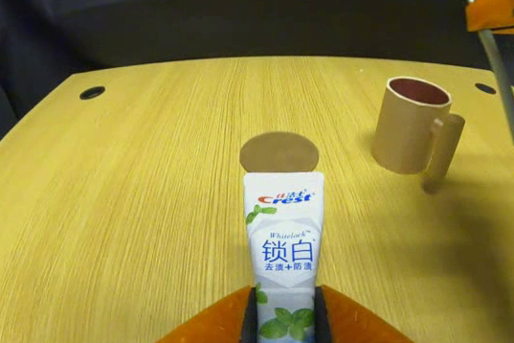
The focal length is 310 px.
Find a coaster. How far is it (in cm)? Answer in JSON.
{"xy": [279, 150], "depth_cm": 35.2}
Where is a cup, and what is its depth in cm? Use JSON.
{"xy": [419, 129], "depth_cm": 28.5}
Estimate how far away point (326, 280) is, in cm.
22.6
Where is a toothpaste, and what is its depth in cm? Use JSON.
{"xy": [282, 196], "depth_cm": 13.5}
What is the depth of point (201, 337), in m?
0.10
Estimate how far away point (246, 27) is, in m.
0.54
